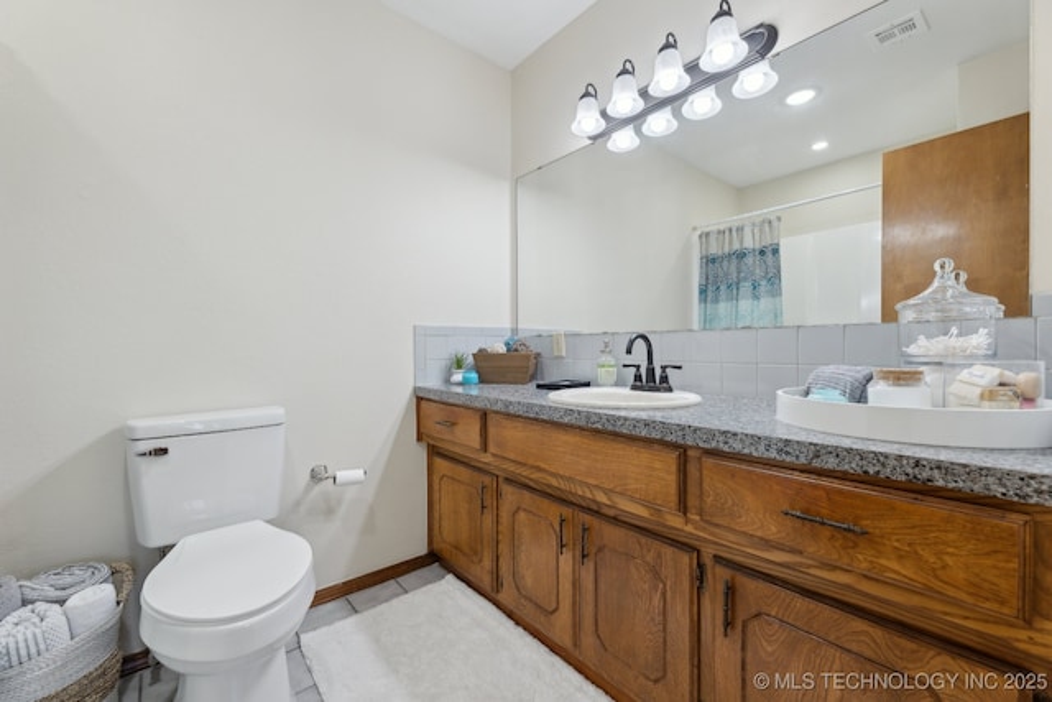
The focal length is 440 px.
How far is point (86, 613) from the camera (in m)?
1.101
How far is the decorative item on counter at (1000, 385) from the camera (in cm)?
77.4
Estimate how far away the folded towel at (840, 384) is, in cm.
98.0
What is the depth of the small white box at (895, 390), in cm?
84.1
